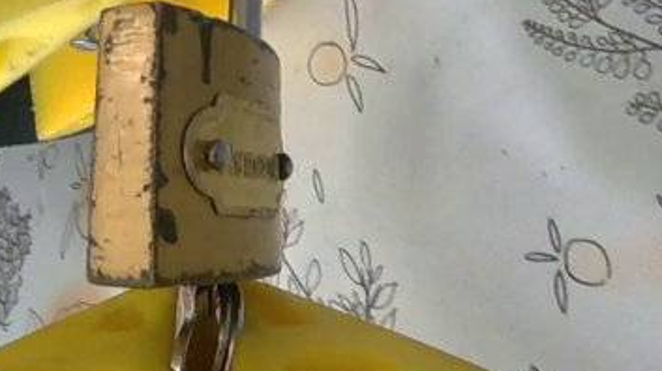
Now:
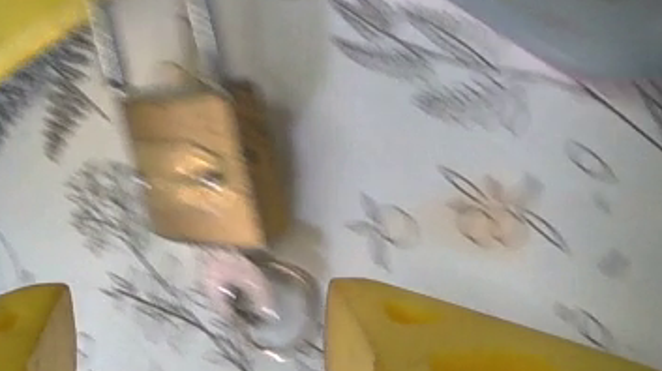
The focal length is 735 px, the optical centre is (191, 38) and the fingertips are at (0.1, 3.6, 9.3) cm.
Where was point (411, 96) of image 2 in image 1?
[622, 100]
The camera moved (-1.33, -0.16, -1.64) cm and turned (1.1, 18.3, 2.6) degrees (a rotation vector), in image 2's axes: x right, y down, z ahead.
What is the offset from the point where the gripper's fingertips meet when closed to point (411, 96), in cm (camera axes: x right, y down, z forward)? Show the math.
Match in image 1: (622, 100)
Lens distortion: small
Without the rotation = (622, 100) rotated by (-1.1, -18.3, -2.6) degrees = (351, 94)
Shift in x = 351 - 411 = -60 px
Pixels from centre = 351 - 191 = 160 px
Depth = (focal length × move right - pixels from centre × move ahead) / shift = (735 × (-1.33) - 160 × (-1.64)) / (-60) = (-977.55 - (-262.4)) / (-60) = -715.15 / (-60) = 11.9 cm
Right of the camera = (x - centre x) × depth / focal length = (411 - 191) × 11.9 / 735 = 3.6 cm
Down from the camera = (y - centre y) × depth / focal length = (96 - 38) × 11.9 / 735 = 0.9 cm
Offset = (right, down, depth) - fingertips = (3.6, 0.9, 11.9) - (0.1, 3.6, 9.3) = (3.5, -2.7, 2.6) cm
Would the fingertips close on that exact spot? no
